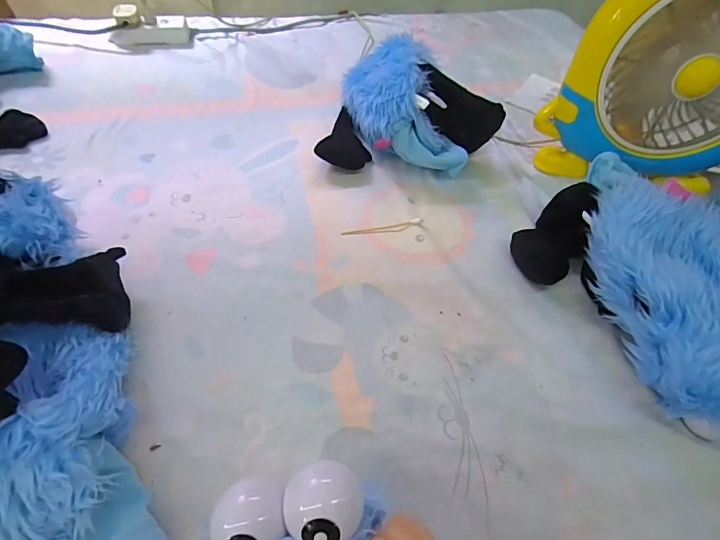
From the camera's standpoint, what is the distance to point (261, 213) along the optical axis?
479 mm

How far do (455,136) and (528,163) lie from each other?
130 mm

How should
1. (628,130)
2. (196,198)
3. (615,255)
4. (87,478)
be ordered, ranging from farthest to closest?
1. (628,130)
2. (196,198)
3. (615,255)
4. (87,478)

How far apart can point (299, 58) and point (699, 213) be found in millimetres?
627

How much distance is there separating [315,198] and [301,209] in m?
0.025

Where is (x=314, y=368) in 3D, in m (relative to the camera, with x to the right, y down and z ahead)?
(-0.040, 0.085, 0.357)

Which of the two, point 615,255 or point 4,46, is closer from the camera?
point 615,255

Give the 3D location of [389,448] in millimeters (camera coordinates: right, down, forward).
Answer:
(23, 136, 315)

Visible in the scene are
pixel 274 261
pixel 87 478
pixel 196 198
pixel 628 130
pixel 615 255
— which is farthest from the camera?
pixel 628 130

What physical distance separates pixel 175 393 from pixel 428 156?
14.75 inches

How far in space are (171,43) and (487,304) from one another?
0.721 m

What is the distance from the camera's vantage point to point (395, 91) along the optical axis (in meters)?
0.473

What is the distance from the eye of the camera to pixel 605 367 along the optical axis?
1.217 feet

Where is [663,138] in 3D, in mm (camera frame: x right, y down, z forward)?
(410, -177, 557)

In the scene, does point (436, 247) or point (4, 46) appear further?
point (4, 46)

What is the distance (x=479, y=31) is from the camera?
34.13 inches

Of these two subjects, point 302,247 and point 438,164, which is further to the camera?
point 438,164

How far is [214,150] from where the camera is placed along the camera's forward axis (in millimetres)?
552

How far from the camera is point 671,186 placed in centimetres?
39.6

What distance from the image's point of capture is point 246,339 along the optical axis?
0.374 m

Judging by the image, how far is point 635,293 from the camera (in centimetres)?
35.4

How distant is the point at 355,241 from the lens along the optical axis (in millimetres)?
452

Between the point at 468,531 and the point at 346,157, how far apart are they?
408 millimetres
